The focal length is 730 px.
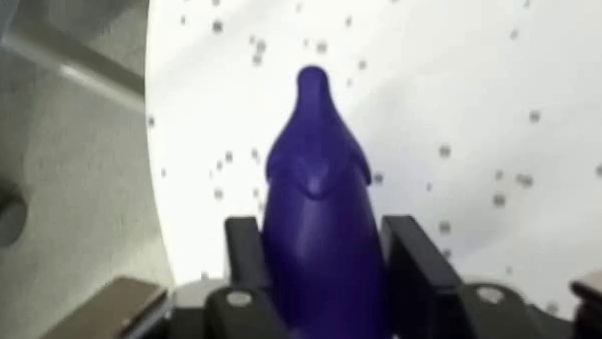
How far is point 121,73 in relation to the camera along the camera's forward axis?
27.69 inches

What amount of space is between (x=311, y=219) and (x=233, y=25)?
0.293ft

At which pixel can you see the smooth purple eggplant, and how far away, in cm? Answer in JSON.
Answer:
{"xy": [324, 261], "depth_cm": 15.0}

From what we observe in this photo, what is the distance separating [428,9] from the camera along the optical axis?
0.205 m

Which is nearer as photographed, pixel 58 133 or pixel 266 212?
pixel 266 212

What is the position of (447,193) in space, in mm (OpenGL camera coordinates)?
(41, -7, -215)

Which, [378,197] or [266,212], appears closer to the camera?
[266,212]

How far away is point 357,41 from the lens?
0.211 m

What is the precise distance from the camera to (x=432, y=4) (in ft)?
0.670

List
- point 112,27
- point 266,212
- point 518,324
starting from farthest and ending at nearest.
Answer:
point 112,27 → point 266,212 → point 518,324

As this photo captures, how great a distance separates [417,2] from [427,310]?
96 millimetres

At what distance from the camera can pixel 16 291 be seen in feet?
3.045

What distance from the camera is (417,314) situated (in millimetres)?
146

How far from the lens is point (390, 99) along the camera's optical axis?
21.3 centimetres

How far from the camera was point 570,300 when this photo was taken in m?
0.213

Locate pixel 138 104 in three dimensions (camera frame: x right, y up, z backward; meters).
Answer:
(-0.158, 0.063, -0.698)

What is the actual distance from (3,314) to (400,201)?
862mm

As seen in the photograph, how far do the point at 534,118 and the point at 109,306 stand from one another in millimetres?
133
